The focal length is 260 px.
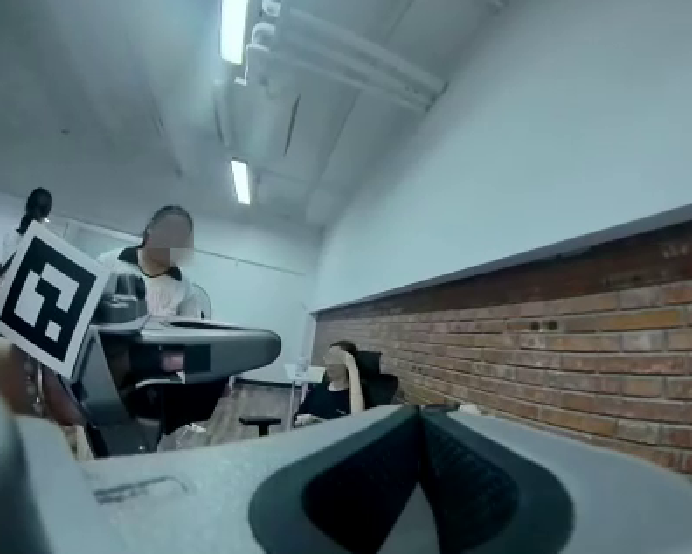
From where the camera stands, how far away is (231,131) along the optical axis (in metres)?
2.720

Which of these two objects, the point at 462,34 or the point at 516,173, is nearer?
the point at 516,173

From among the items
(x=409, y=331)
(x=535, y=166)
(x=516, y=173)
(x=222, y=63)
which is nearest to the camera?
(x=535, y=166)

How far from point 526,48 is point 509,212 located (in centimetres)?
86.9

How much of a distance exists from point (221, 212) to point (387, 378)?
15.147 ft

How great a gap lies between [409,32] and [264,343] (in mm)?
2254

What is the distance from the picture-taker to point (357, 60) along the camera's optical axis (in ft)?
4.990

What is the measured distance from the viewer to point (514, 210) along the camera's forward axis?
2.507 feet

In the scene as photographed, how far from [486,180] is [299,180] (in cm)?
327.3

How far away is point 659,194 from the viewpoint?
30.4cm

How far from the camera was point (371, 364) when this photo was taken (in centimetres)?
148.8

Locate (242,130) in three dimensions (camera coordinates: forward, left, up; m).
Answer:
(2.677, 1.183, 1.548)

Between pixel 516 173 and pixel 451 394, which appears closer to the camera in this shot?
pixel 516 173

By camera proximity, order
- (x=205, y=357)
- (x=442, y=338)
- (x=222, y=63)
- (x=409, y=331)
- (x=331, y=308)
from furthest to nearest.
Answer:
(x=331, y=308)
(x=222, y=63)
(x=409, y=331)
(x=442, y=338)
(x=205, y=357)

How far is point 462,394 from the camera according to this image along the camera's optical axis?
1015 mm

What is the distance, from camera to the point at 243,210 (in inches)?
195.99

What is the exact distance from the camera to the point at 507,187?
814 mm

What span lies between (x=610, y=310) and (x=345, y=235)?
3.031 m

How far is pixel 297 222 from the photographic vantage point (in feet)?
16.885

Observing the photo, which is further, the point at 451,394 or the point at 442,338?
the point at 442,338

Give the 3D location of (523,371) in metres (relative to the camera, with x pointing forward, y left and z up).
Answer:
(0.740, -0.594, -0.338)

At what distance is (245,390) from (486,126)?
14.974ft

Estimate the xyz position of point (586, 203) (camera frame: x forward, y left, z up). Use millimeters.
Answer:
(498, -627, 203)
